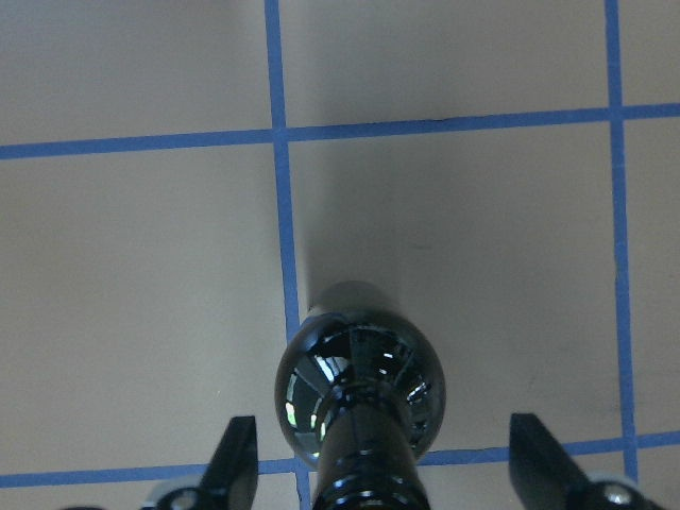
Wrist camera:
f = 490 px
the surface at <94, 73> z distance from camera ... 34 cm
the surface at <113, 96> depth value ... 35 cm
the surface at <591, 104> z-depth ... 35 cm
